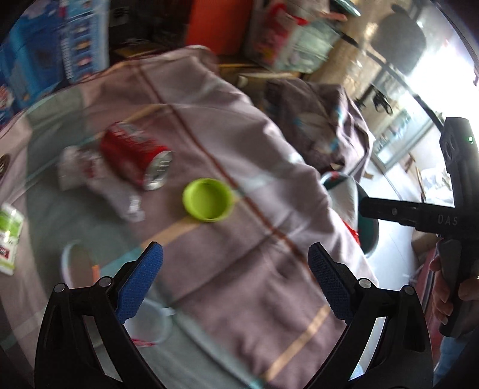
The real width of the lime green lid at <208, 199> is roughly 0.061 m.
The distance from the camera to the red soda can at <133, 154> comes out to 0.176 m.
